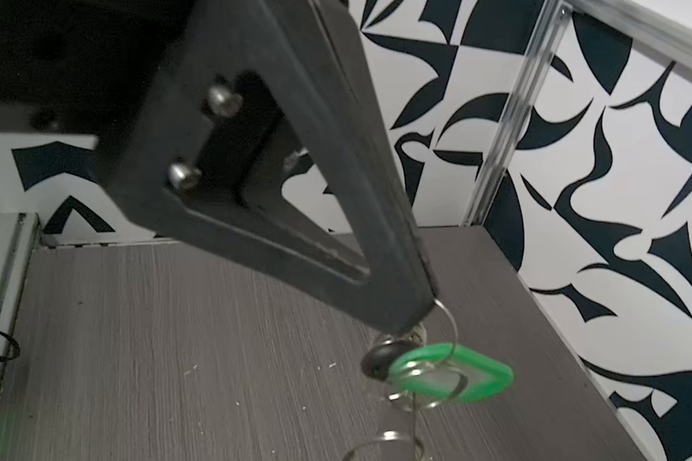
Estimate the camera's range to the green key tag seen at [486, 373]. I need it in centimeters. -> 12.4 cm or so.
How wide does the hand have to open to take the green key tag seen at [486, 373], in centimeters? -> It's about 1.4 cm across.
